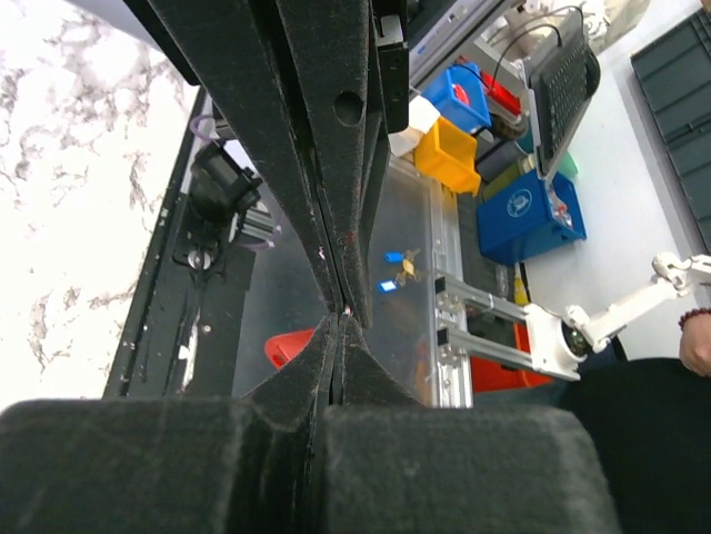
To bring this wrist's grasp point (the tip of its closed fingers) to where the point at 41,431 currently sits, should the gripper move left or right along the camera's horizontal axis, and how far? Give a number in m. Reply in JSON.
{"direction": "left", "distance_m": 0.018}

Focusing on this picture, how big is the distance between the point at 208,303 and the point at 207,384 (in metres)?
0.11

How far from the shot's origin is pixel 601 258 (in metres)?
2.21

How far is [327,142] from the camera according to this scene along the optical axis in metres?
0.12

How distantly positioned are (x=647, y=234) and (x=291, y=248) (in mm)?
2011

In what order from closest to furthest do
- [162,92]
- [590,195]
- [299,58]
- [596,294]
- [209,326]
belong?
1. [299,58]
2. [209,326]
3. [162,92]
4. [596,294]
5. [590,195]

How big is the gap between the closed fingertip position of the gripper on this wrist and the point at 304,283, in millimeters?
556

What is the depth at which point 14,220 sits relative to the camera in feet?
1.62

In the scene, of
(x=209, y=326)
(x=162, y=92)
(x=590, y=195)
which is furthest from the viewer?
(x=590, y=195)

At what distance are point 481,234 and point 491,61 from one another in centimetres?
183.2

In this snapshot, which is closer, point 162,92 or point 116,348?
point 116,348

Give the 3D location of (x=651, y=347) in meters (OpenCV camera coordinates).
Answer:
(1.298, 0.333, 1.906)

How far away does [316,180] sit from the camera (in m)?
0.13

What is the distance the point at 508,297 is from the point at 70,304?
7.536ft

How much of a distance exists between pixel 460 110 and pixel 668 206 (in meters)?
1.58

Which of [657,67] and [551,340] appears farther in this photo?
[657,67]

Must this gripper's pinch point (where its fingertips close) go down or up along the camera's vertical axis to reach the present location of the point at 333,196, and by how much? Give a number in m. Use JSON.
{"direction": "up", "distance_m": 0.042}

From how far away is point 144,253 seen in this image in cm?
56.7

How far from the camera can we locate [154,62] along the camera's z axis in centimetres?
68.3

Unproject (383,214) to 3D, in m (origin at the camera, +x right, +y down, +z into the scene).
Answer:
(0.051, -0.116, 0.871)

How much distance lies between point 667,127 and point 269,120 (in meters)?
2.56

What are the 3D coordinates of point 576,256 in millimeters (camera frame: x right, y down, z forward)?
(1177, -86, 2340)

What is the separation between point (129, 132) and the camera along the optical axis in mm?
615

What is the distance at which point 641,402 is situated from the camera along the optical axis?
0.85 m

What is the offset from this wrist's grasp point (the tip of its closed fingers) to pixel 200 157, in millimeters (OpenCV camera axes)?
(-185, -158, 376)

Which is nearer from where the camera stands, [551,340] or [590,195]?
[551,340]

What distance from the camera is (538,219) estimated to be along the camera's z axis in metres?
2.18
